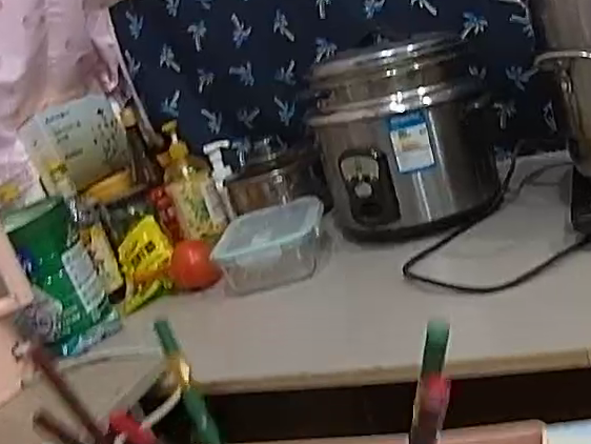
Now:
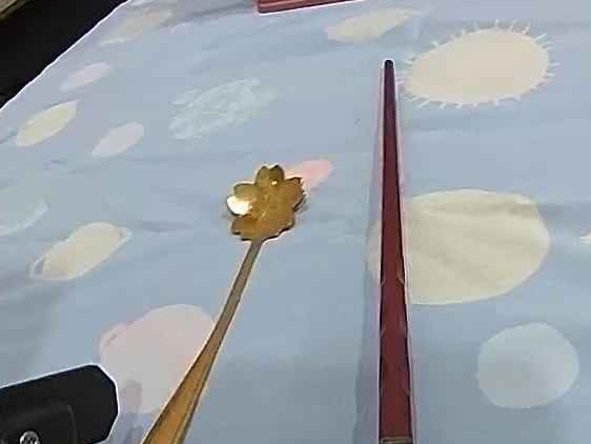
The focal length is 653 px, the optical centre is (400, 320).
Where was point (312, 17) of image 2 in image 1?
out of view
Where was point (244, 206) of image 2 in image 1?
out of view
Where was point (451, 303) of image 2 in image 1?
out of view
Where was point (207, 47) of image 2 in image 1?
out of view
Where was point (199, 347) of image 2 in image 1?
out of view
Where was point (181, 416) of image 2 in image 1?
out of view
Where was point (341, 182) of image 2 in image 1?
out of view
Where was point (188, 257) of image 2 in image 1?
out of view
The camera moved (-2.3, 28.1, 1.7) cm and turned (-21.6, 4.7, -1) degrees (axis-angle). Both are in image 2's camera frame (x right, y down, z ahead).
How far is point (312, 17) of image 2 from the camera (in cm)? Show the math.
Match in image 1: out of view, so can't triangulate
Depth by eye ≈ 33.8 cm
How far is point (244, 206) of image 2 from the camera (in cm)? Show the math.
Match in image 1: out of view, so can't triangulate
Depth by eye ≈ 21.6 cm
